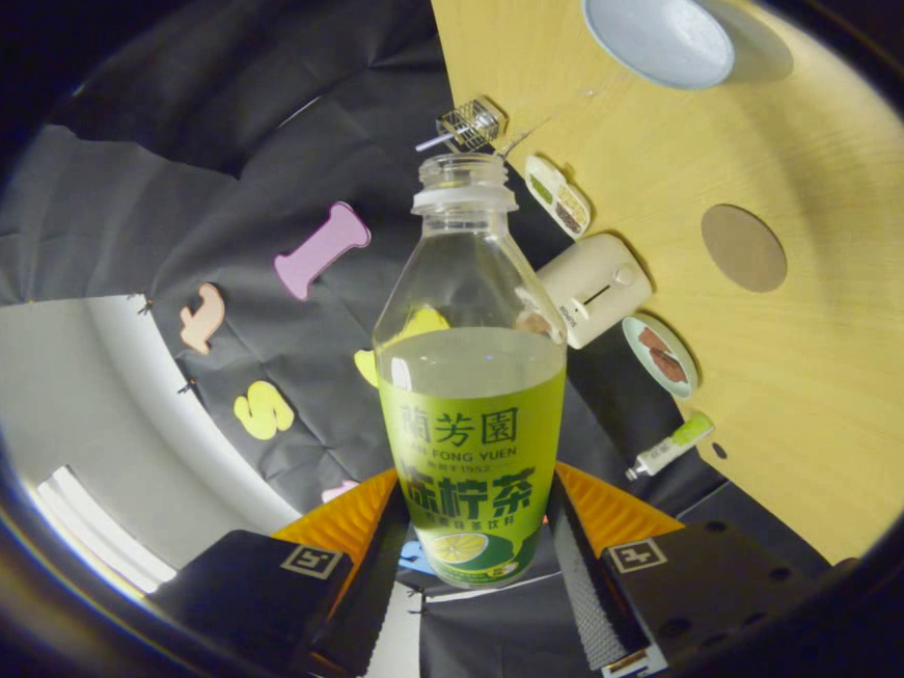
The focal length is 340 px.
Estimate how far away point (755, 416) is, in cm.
39.2
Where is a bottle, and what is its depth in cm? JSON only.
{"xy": [466, 333], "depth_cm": 8.8}
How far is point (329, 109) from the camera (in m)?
0.627
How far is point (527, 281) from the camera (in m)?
0.099
